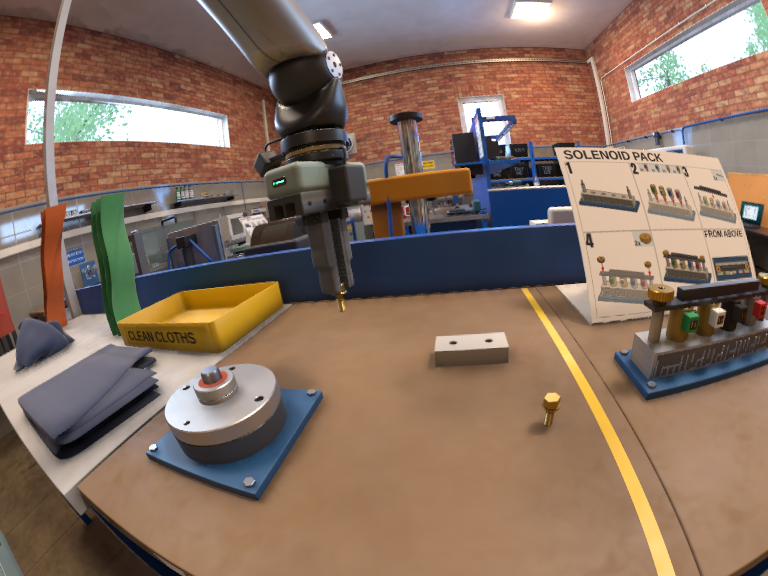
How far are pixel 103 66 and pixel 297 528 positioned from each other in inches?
185.17

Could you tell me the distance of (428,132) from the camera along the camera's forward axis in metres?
5.660

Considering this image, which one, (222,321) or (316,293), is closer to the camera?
(222,321)

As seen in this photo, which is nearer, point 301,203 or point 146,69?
point 301,203

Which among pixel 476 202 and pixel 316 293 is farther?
pixel 476 202

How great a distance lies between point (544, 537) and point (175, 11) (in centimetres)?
485.0

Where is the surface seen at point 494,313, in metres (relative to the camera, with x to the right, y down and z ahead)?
(0.181, 0.042, 0.496)

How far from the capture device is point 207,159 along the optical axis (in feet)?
13.677

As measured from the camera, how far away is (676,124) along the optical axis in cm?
254.6

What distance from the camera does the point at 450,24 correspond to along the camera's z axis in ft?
12.875

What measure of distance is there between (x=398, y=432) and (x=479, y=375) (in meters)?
0.121

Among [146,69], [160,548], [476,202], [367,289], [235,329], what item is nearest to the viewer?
[160,548]

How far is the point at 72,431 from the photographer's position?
22.9cm

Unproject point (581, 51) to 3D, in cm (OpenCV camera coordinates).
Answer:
(408.9, -489.7, 435.4)

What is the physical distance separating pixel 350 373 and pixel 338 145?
26.4cm

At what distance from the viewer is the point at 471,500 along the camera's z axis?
182 mm

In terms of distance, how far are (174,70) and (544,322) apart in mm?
5431

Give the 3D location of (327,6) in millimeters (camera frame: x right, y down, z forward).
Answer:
(-780, -3884, 3107)

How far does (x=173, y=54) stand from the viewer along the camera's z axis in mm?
3078

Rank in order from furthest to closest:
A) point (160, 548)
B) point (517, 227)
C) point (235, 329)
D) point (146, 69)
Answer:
point (146, 69) → point (517, 227) → point (235, 329) → point (160, 548)

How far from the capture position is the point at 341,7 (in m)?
3.192

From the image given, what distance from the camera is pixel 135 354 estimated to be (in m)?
0.443

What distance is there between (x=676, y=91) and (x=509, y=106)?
10.906ft
